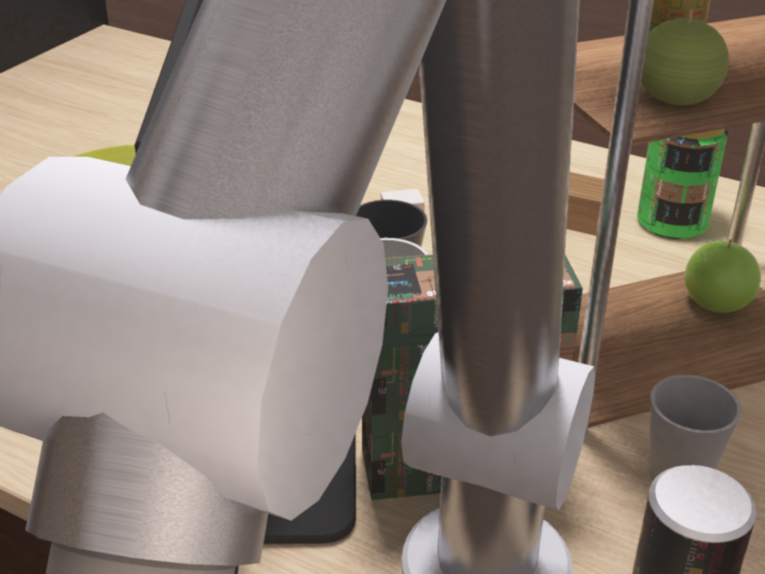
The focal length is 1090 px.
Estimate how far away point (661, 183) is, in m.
1.222
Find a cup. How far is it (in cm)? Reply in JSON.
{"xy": [692, 412], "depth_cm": 93.5}
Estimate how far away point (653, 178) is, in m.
1.230
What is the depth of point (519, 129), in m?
0.507
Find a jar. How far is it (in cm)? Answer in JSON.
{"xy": [680, 184], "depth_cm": 121.0}
